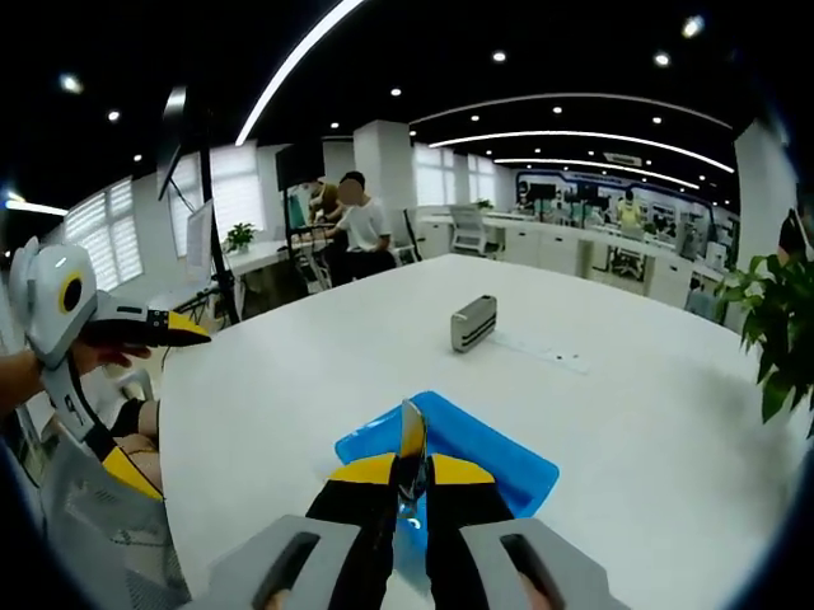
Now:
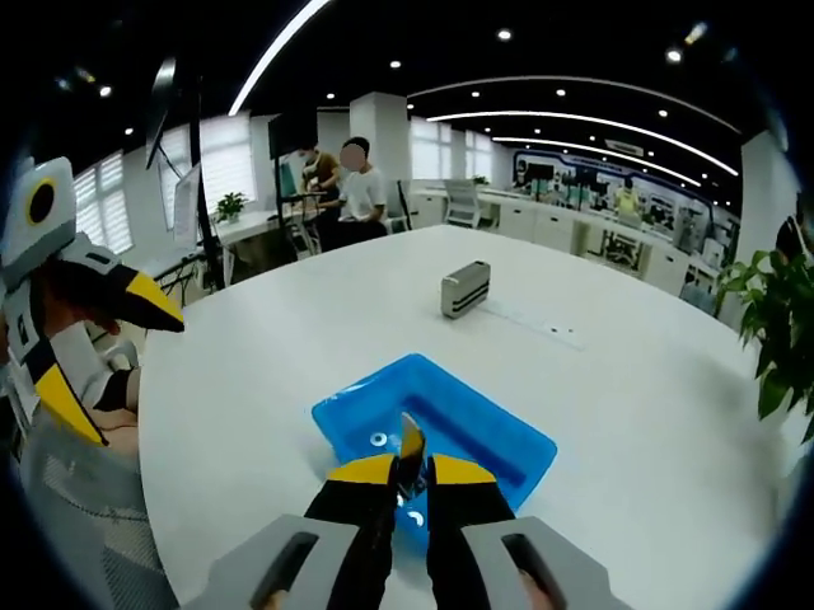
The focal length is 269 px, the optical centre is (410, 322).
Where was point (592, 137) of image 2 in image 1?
[590, 152]
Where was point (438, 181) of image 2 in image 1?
[443, 206]
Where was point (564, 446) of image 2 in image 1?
[567, 469]
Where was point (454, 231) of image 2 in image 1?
[461, 261]
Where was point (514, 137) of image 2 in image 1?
[515, 158]
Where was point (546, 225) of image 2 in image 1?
[551, 246]
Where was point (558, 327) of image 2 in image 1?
[564, 354]
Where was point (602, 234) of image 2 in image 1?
[606, 249]
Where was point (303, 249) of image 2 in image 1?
[313, 280]
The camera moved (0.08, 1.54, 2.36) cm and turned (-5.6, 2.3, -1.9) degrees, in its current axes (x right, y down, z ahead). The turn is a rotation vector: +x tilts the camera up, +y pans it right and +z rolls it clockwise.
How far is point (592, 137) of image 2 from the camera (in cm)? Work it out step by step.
Match in image 1: (590, 152)
Lens distortion: too large to triangulate
Depth ≈ 330.7 cm
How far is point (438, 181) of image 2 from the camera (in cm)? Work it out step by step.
Match in image 1: (443, 206)
Lens distortion: too large to triangulate
Depth ≈ 493.2 cm
